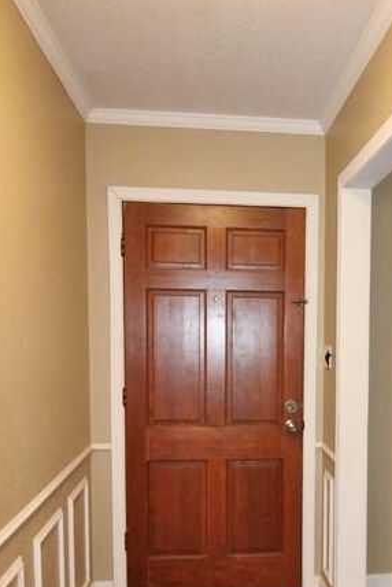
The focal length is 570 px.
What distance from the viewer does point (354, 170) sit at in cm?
239

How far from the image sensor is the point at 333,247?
2.80 meters

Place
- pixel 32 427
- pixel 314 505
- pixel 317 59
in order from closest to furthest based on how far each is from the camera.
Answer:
pixel 32 427, pixel 317 59, pixel 314 505

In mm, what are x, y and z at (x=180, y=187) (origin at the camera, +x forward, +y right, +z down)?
(3105, -60, -524)

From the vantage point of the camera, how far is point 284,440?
2.99 metres

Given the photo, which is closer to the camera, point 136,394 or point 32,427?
point 32,427

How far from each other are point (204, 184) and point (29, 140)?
1111 millimetres

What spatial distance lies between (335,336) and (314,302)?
14.1 inches

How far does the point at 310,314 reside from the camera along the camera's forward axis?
9.96ft

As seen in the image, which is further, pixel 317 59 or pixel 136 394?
pixel 136 394

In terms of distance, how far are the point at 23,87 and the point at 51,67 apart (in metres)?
0.41

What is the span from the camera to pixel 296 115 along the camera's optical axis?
303 cm

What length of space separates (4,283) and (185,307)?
4.44ft

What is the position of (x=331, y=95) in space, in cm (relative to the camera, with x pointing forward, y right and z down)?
(272, 64, -89)

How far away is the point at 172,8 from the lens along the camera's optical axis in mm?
2132

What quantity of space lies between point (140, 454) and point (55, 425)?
80 cm

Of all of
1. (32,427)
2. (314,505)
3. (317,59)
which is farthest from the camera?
(314,505)

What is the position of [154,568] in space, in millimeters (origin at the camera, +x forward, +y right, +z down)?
(2961, -228, 1497)

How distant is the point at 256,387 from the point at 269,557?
0.95m

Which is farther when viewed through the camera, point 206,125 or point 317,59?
point 206,125

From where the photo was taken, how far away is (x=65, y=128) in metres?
2.74

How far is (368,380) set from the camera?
2.64m

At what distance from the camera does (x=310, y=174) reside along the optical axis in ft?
10.2
